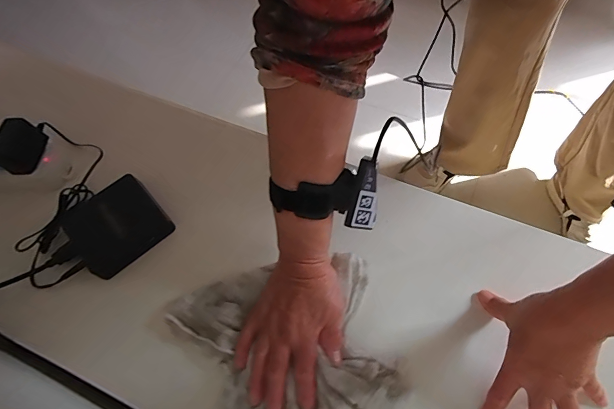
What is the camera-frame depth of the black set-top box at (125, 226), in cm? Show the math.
Edges: (76, 254), (152, 197)
Real size across the line of sight: about 11.7 cm
Size in the image = sqrt((152 - 76)^2 + (254 - 197)^2) = 95 px
Focal length: about 370 px
Depth = focal length * real size / size in the image = 370 * 11.7 / 95 = 45.6 cm
